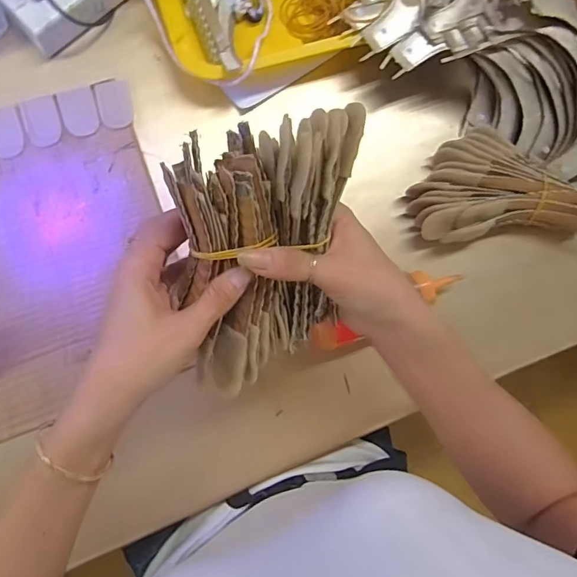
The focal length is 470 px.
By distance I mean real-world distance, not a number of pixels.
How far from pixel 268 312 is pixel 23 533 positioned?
19.7 cm

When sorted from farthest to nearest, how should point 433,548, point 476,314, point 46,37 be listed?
1. point 476,314
2. point 46,37
3. point 433,548

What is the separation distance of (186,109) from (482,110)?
29.9 centimetres

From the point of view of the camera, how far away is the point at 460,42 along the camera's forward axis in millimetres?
429

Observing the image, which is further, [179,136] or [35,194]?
[179,136]

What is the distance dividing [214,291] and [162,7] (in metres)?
0.30

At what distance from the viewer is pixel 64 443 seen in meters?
0.26

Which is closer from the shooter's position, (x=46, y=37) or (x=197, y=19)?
(x=46, y=37)

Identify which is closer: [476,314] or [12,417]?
[12,417]

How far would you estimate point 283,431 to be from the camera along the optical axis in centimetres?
45.3

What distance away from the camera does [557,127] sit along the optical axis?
1.586ft

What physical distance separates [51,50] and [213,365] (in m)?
0.33

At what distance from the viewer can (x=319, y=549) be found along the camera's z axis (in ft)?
0.88

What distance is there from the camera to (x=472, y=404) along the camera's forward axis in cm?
34.8

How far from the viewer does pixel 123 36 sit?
0.42m

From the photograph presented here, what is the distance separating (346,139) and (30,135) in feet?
0.97

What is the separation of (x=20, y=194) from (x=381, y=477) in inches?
14.56

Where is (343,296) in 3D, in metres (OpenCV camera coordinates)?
(0.031, 0.003, 0.306)

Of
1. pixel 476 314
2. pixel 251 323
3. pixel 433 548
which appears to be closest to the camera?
pixel 433 548

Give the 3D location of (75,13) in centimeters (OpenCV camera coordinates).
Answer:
(-20.0, -25.6, 38.5)

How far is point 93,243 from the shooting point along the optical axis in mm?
410

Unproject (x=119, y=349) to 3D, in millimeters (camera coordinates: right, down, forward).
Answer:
(-97, 33, 256)

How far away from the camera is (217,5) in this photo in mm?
431
